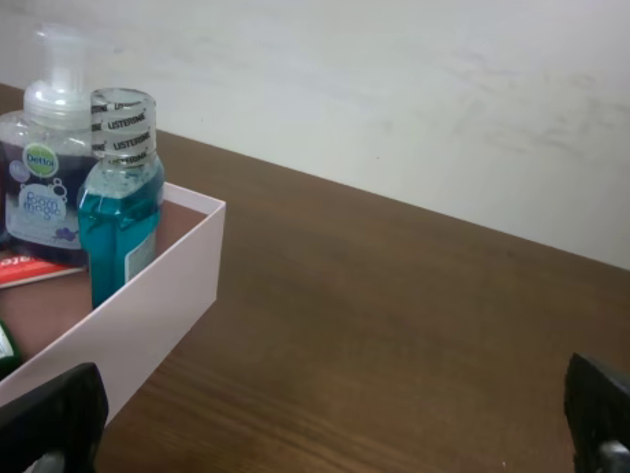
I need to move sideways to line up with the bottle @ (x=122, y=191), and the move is 0.103 m to the left.
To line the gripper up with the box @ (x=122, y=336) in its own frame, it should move 0.107 m to the left and 0.083 m down.
